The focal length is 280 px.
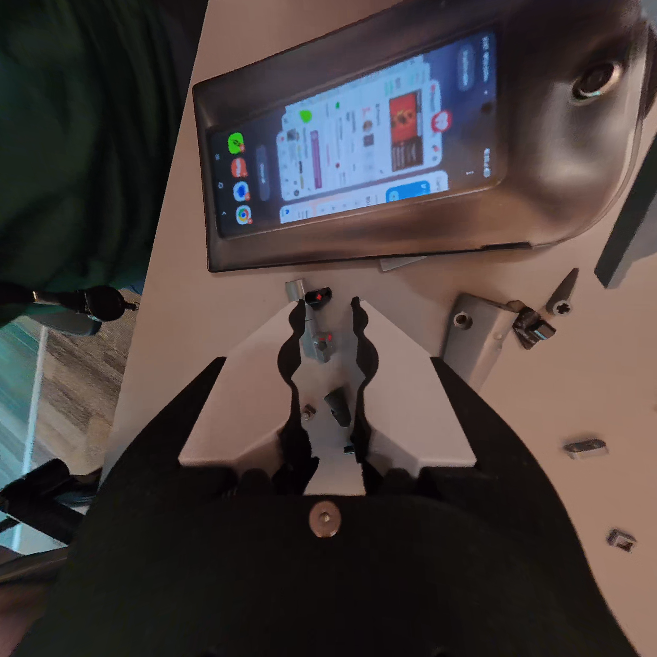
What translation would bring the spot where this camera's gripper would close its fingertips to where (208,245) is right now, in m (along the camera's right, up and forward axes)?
(-0.079, 0.039, 0.027)

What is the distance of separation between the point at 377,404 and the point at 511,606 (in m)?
0.043

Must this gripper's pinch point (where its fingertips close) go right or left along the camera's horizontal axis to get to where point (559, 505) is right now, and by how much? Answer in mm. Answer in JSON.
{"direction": "right", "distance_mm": 46}

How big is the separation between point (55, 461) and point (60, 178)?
238 mm

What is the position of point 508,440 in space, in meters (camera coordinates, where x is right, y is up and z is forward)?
(0.044, -0.027, 0.068)

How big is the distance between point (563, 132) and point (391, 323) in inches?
3.89

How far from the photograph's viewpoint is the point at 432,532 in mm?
48

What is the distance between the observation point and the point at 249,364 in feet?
0.293

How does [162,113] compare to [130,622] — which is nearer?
[130,622]

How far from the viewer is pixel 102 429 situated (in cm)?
149.6

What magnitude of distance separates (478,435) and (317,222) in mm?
124

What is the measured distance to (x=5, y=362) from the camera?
1.766m

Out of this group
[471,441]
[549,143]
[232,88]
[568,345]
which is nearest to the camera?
[471,441]

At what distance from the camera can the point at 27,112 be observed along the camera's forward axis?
15.9 cm

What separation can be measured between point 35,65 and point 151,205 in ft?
0.323

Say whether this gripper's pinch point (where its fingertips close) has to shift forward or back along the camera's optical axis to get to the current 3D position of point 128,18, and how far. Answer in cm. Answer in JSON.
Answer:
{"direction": "forward", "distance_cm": 5.5}

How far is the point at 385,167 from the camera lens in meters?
0.132

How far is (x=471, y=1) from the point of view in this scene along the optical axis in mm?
113

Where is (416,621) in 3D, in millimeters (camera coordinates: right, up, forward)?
(12, -41, 39)

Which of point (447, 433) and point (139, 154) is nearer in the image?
point (447, 433)

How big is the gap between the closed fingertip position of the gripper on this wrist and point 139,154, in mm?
212

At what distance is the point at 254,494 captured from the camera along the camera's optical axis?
0.055 metres

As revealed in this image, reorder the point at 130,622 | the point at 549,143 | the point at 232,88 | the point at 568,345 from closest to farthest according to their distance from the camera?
the point at 130,622
the point at 549,143
the point at 568,345
the point at 232,88

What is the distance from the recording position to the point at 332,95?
13.7 centimetres

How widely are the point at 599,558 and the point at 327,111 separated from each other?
0.855ft

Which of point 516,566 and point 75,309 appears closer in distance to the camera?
point 516,566

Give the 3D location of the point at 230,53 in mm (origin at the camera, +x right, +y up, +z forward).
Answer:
(-60, 168, 168)
